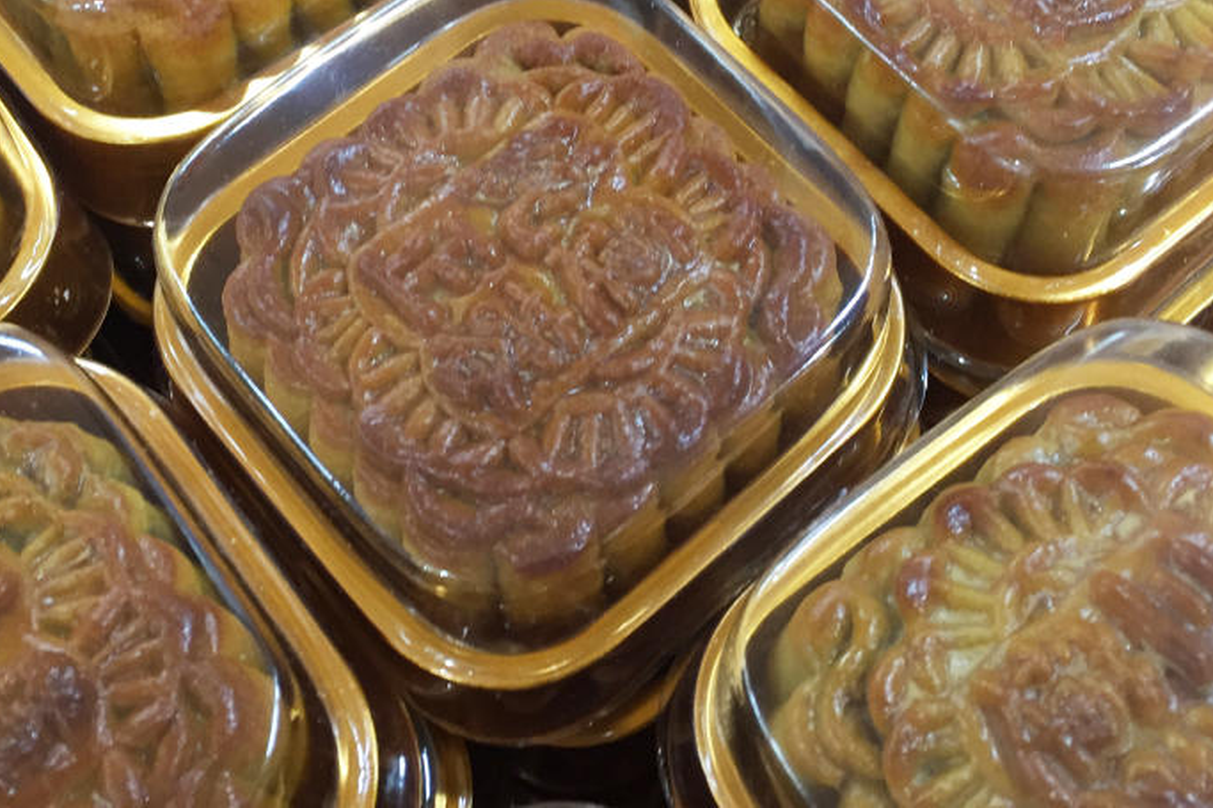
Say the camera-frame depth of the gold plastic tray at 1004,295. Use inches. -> About 13.2 in.
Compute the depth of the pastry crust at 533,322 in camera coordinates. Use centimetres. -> Roughly 30.4 cm from the viewpoint.
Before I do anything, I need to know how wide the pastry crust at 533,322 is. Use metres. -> Close to 0.078 m.
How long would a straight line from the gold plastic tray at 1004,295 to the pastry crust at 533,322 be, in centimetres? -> Looks like 7.3 cm.
